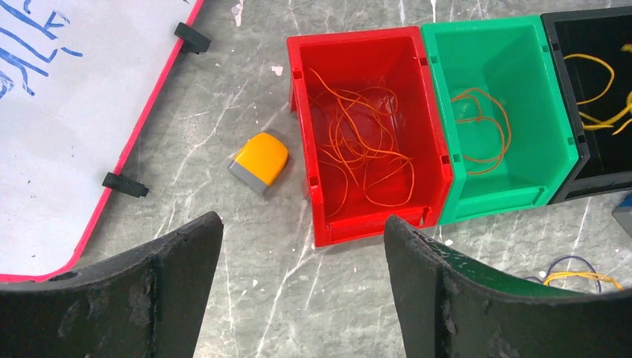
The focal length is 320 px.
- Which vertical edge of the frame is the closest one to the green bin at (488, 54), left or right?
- Right.
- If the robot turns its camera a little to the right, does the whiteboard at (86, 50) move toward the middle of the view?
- No.
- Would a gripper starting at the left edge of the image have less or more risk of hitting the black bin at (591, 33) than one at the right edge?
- Less.
